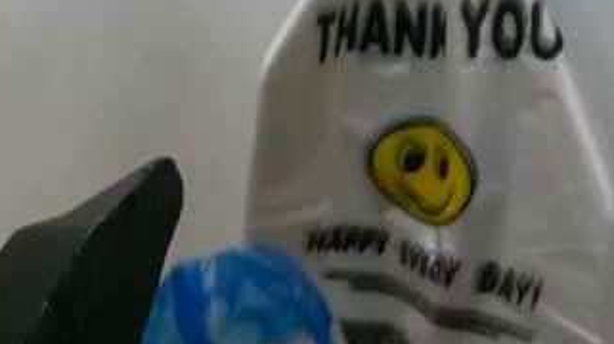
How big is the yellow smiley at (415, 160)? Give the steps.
Physical span: about 8.6 cm
Edges: (386, 131), (463, 208)
Span in pixels = sqrt((463 - 386)^2 + (208 - 131)^2) = 109 px
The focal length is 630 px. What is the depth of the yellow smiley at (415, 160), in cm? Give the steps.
Distance = focal length * physical span / span in pixels = 630 * 8.6 / 109 = 49.7 cm
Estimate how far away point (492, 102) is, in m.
0.453
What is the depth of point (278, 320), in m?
0.328
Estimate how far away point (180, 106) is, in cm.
62.0
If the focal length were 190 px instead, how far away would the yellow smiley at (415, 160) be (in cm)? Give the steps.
Distance = focal length * physical span / span in pixels = 190 * 8.6 / 109 = 15.0 cm
